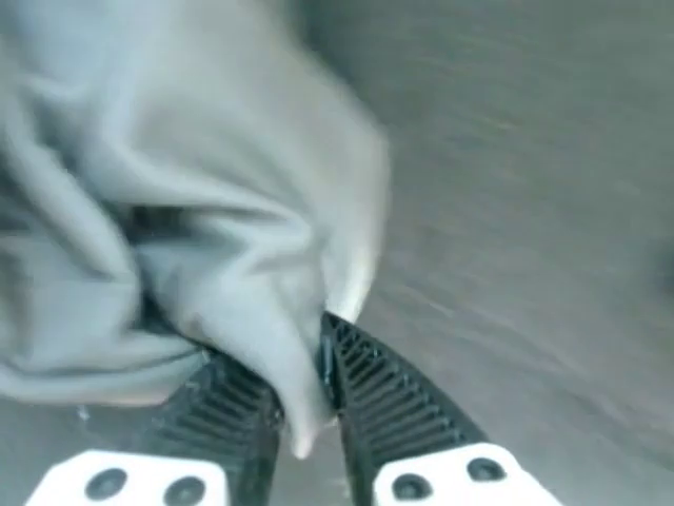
viewer distance to the surface at [47, 154] ... 0.123 metres
est. distance the surface at [47, 154] to the surface at [553, 164] ... 0.144 metres
the surface at [411, 172] to the surface at [74, 150] dist ... 0.095 metres
the surface at [209, 220] distance from viewpoint ... 0.124 metres
